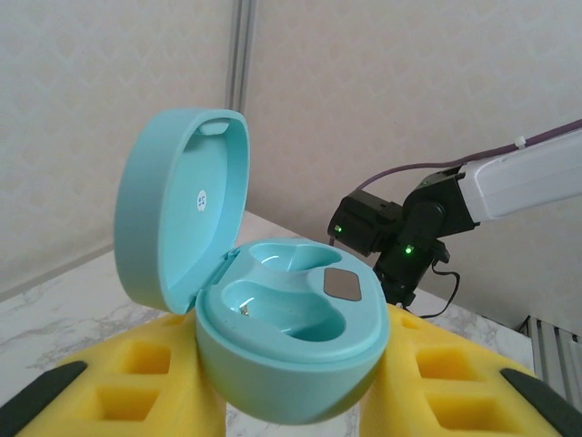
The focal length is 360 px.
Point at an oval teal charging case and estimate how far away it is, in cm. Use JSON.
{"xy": [294, 327], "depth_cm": 7.4}
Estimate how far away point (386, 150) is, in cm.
70.4
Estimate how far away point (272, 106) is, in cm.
79.6
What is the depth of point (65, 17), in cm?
45.8
